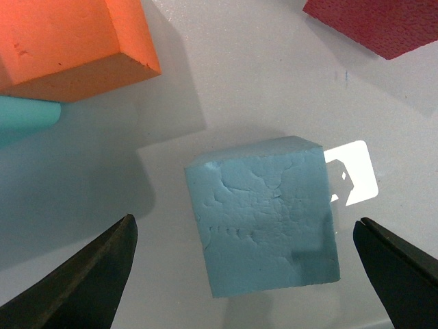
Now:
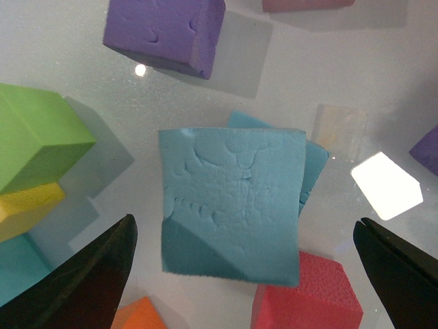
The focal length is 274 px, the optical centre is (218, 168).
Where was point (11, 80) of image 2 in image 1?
out of view
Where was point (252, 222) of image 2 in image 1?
moved
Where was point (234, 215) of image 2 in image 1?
moved
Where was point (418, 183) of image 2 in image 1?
out of view
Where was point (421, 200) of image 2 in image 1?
out of view
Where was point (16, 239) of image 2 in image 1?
out of view
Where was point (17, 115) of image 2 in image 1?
out of view
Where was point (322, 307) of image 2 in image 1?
out of view
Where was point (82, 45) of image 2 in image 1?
out of view
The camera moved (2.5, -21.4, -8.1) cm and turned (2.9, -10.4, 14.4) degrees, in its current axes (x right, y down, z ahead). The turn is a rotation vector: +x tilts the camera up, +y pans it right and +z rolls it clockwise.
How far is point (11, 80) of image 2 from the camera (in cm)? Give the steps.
In image 1: out of view, so can't triangulate
Depth by eye ~ 25.6 cm
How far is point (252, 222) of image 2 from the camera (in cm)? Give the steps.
In image 1: it moved, so can't triangulate
Depth by eye ~ 10.7 cm
